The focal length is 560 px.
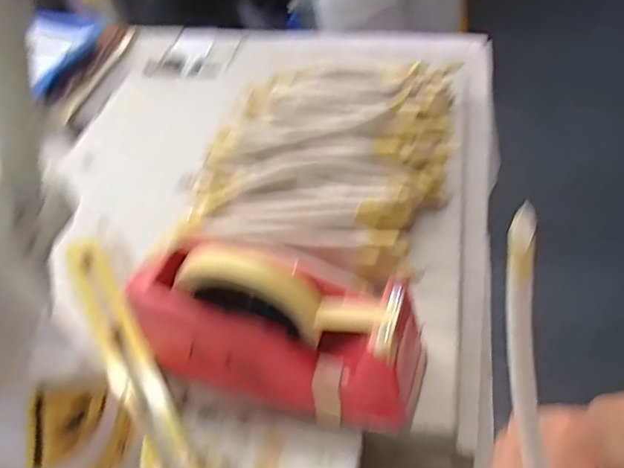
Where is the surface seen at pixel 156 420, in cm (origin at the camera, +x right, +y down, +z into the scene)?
(-10.8, 13.1, 40.8)

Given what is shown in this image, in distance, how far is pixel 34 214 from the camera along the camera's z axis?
27.0 cm

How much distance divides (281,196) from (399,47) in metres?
0.423

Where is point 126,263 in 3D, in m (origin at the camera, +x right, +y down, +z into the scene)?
(-0.175, 0.027, 0.547)

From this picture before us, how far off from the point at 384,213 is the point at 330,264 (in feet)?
0.201

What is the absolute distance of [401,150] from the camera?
0.484 m

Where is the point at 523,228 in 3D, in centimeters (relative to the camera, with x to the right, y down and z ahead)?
(8.0, -0.2, 20.4)

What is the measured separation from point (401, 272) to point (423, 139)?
0.135 metres

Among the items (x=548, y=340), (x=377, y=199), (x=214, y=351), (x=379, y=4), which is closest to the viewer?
(x=214, y=351)

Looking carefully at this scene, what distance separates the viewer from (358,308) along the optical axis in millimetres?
356

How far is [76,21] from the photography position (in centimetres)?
86.5

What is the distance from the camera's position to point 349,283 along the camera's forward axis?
18.12 inches

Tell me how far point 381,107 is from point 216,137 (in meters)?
0.161

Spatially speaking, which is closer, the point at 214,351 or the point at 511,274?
the point at 511,274

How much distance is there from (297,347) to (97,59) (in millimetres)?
635

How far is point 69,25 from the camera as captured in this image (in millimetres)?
852

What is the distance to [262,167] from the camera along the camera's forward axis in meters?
0.509

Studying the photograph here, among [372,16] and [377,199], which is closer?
[377,199]

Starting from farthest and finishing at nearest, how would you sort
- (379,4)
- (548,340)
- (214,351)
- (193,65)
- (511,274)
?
(548,340) → (379,4) → (193,65) → (214,351) → (511,274)

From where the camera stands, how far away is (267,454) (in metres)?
0.389

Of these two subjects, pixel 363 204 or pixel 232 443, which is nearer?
pixel 232 443

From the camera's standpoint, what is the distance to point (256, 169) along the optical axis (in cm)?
50.9

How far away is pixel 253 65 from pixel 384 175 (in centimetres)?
38.1
